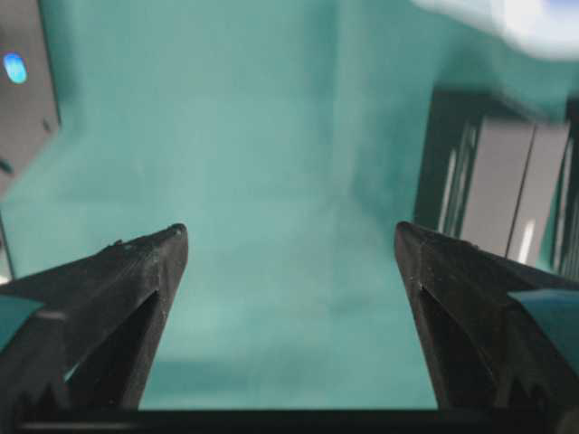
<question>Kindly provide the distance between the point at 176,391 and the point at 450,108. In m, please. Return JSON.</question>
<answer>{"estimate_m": 0.316}</answer>
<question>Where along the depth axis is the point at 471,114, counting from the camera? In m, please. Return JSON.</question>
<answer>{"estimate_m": 0.405}</answer>
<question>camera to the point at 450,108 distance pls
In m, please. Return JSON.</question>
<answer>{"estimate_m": 0.399}</answer>
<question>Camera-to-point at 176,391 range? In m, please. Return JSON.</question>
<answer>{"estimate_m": 0.486}</answer>
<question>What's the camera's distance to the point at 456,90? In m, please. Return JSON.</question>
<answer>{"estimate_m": 0.394}</answer>
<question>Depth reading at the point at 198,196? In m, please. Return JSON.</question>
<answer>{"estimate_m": 0.407}</answer>
